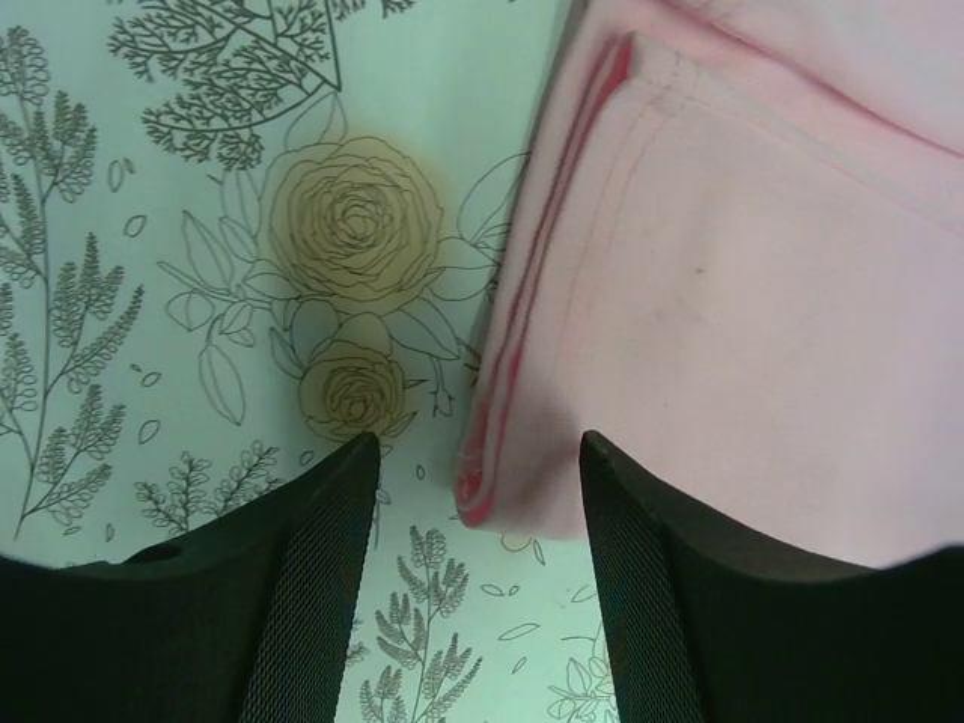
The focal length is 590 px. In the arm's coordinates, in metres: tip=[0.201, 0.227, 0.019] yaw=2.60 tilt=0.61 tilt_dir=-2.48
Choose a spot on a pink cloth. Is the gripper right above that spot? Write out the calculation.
Pink cloth: pixel (731, 297)
Going straight down, the gripper lands at: (471, 433)
Offset right in the image ~ 0.075 m
Offset up in the image ~ 0.033 m
Image right, in the arm's axes = (cos(yaw), sin(yaw)) = (cos(2.60), sin(2.60)) = (-0.857, 0.516)
Image up, in the arm's axes = (-sin(yaw), cos(yaw)) = (-0.516, -0.857)
Move = offset right * image right + offset up * image up = 0.075 * (-0.857, 0.516) + 0.033 * (-0.516, -0.857) = (-0.081, 0.010) m
Target = tip + move = (0.201, 0.227) + (-0.081, 0.010) = (0.120, 0.237) m
Length of the move = sqrt((-0.081)**2 + 0.010**2) = 0.082 m
Lined up (within 0.02 m)? 0.082 >= 0.02, so no
